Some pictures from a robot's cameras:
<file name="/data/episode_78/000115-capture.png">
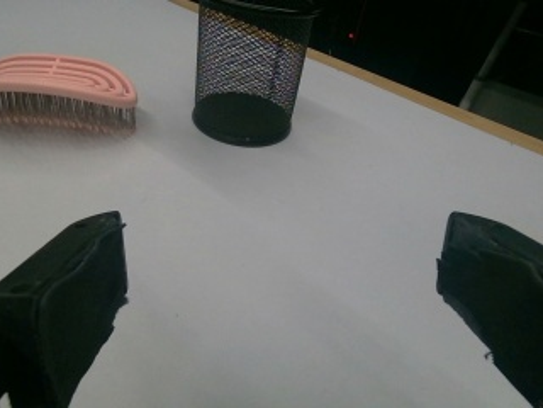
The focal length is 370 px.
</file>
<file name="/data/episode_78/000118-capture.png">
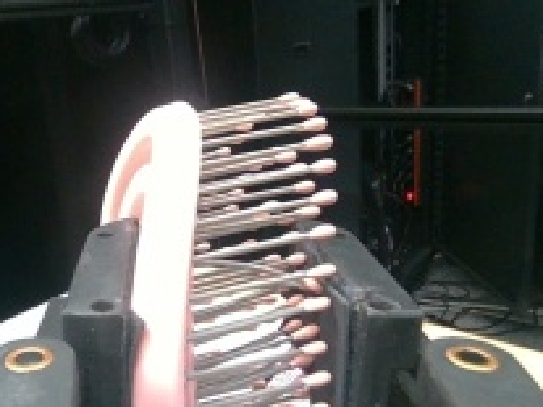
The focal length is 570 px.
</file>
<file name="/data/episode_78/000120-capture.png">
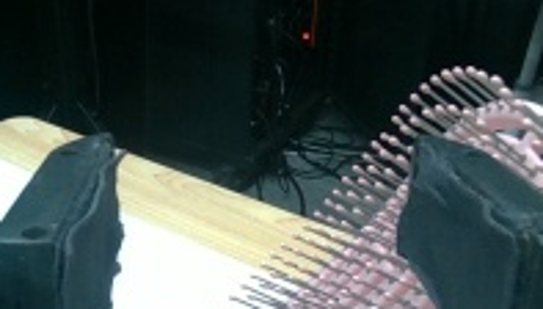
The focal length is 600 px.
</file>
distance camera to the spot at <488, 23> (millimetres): 1564
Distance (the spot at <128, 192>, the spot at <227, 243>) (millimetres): 107
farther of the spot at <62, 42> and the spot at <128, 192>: spot at <62, 42>
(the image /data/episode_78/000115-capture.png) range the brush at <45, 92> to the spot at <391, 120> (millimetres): 299
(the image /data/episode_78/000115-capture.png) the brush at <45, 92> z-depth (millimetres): 236
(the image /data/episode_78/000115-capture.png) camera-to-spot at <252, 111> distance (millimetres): 269
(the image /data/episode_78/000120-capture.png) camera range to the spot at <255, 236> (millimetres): 451
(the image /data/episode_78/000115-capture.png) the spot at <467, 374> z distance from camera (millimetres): 172
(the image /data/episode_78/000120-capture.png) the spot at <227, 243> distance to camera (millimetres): 437
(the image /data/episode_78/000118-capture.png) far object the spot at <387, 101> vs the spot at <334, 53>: spot at <387, 101>
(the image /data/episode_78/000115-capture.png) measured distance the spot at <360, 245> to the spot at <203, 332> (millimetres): 108
